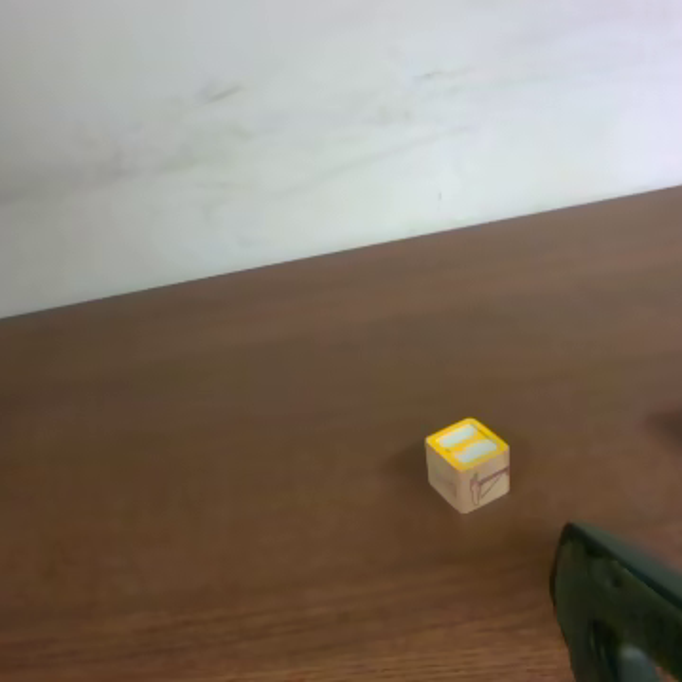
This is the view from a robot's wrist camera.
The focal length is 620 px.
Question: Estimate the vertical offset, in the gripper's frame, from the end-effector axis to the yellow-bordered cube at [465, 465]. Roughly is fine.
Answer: 11 centimeters down

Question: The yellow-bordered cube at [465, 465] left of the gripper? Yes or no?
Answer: no

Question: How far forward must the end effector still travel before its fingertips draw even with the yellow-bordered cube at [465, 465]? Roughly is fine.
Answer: 17 centimeters

